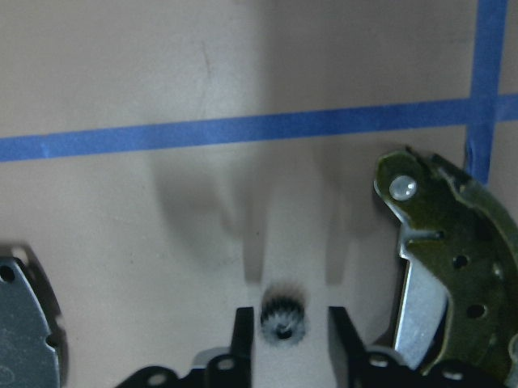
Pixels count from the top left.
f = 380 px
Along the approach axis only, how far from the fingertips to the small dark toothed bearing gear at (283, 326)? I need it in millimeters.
about 14 millimeters
